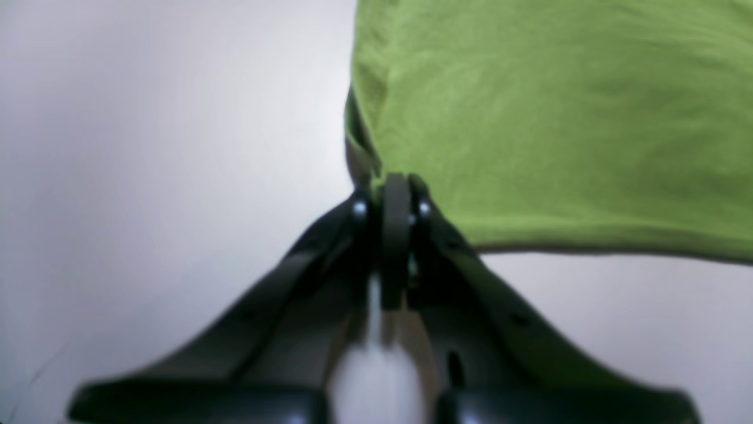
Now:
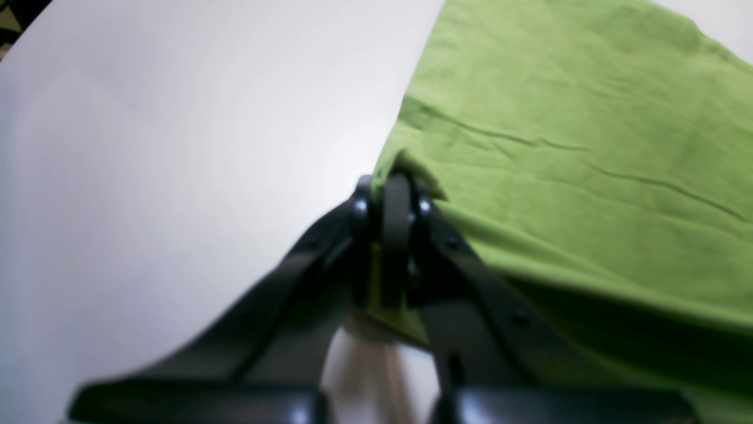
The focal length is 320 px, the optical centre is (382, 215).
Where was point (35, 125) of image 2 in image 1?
out of view
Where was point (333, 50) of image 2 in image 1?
out of view
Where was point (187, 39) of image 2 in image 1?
out of view
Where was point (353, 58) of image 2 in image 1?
out of view
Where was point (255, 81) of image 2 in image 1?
out of view
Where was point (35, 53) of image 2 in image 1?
out of view
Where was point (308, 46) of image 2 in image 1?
out of view
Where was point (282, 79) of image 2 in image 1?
out of view
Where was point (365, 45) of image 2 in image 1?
out of view
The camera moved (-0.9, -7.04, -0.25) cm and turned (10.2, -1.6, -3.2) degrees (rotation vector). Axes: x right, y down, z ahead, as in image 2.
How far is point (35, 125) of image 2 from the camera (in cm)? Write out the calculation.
In image 1: out of view, so can't triangulate
Estimated depth ≈ 18.7 cm
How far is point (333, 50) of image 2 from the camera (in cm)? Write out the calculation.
In image 1: out of view, so can't triangulate
Estimated depth ≈ 21.2 cm
